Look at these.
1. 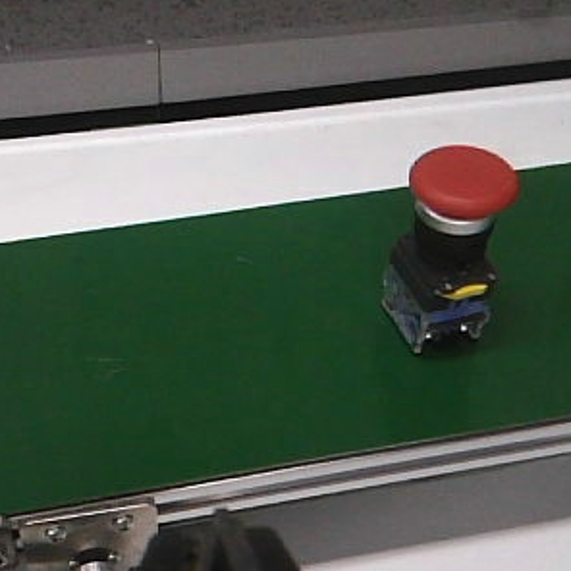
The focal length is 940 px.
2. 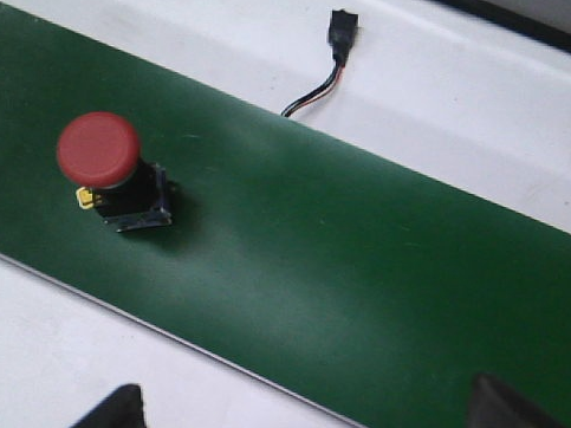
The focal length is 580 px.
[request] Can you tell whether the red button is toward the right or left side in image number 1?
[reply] right
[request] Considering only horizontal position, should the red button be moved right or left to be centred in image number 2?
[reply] right
